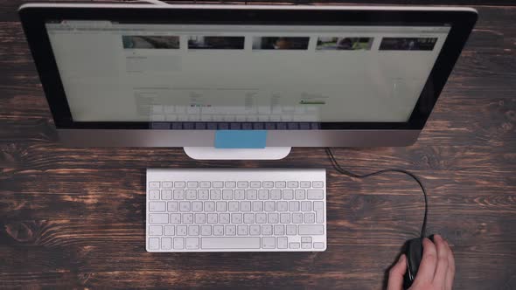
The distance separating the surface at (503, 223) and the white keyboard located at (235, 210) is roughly 43 centimeters.
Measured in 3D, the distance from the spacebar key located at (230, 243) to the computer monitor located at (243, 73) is 29 centimeters.
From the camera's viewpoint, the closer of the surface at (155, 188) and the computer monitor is the computer monitor.
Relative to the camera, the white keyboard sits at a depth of 107 centimeters.
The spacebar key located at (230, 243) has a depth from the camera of 106 centimeters.
